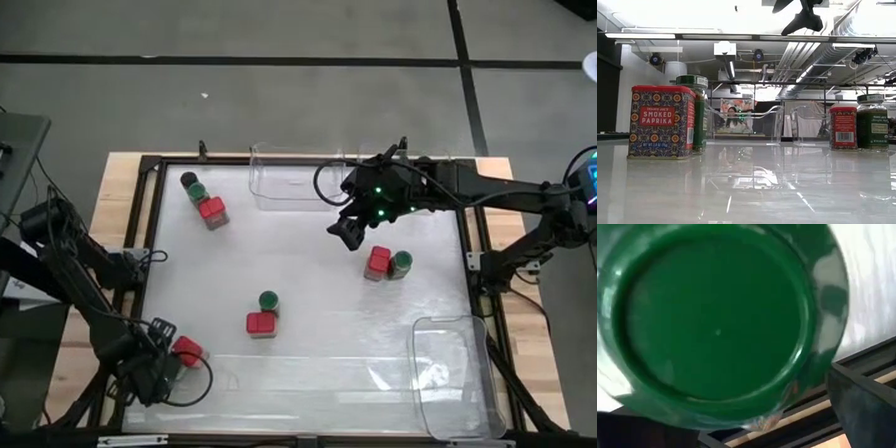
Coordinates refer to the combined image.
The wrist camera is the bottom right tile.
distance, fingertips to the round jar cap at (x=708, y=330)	63 millimetres
